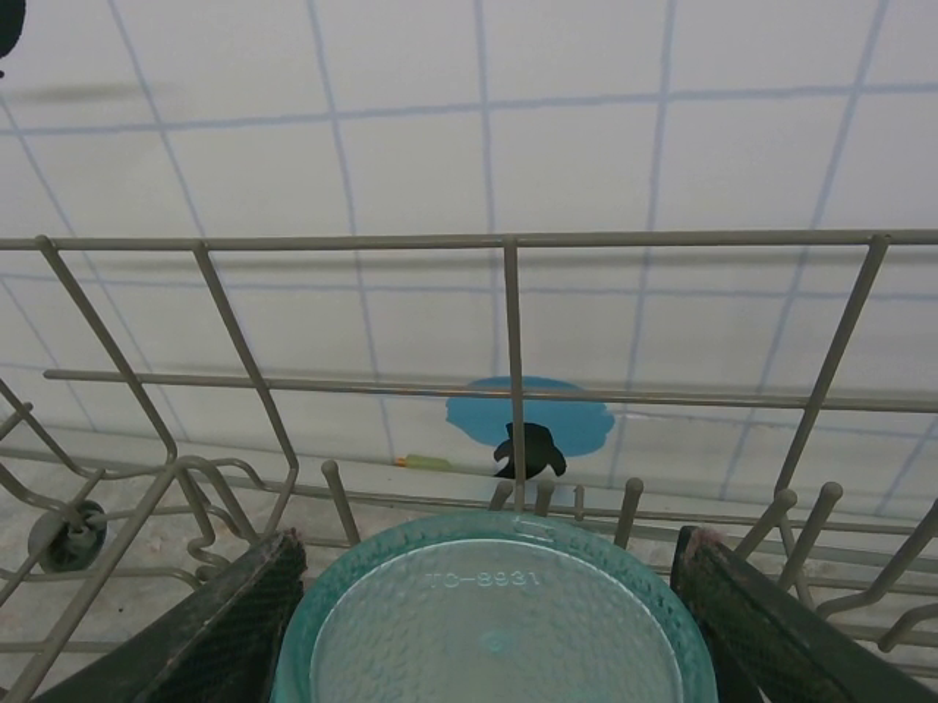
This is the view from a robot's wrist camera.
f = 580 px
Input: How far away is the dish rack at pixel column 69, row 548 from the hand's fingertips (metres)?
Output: 0.266
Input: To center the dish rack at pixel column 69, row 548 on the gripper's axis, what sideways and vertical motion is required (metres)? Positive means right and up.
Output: [-0.195, -0.128]
